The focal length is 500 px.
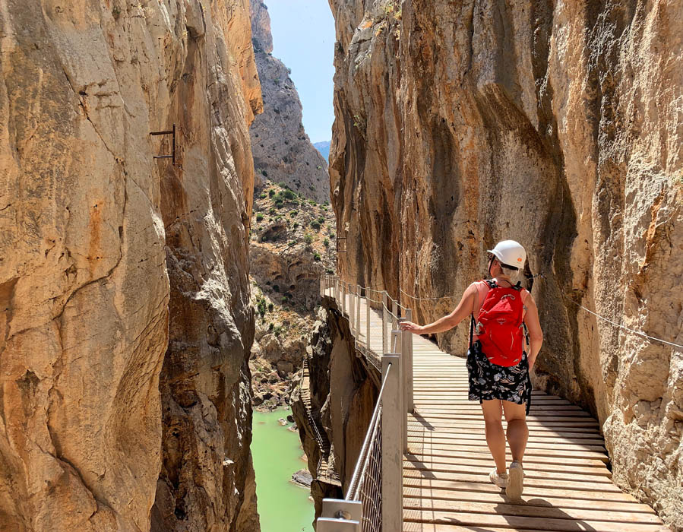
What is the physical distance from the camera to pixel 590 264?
5.11 metres

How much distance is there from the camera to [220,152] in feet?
49.2

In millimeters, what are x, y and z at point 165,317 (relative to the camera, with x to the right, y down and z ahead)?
(-2658, 773, 7480)

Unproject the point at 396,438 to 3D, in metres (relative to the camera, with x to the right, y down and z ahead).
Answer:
(0.30, 0.94, 2.71)

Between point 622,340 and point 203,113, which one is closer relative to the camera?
point 622,340

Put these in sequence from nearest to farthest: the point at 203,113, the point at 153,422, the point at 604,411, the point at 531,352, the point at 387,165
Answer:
1. the point at 531,352
2. the point at 604,411
3. the point at 153,422
4. the point at 203,113
5. the point at 387,165

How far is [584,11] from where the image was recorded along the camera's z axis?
5125 mm

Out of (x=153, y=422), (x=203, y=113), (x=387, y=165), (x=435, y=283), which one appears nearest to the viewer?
(x=153, y=422)

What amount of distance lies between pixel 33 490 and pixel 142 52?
6.49m

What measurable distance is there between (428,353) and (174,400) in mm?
5150

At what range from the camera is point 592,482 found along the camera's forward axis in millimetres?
3961

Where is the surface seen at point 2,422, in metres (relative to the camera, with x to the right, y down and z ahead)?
(-3.49, 1.62, 5.11)

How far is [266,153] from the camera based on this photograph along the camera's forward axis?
193ft

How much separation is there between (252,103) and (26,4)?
2380 centimetres

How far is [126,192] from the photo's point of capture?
6496mm

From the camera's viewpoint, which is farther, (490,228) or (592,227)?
(490,228)

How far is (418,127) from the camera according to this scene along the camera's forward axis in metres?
11.2

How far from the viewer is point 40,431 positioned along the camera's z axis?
5309 mm

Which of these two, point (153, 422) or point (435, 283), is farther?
point (435, 283)

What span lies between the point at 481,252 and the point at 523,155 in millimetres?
1912

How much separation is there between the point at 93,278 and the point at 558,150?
600 centimetres

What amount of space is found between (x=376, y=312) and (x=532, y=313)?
44.5ft

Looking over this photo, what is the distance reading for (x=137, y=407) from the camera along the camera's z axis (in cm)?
688
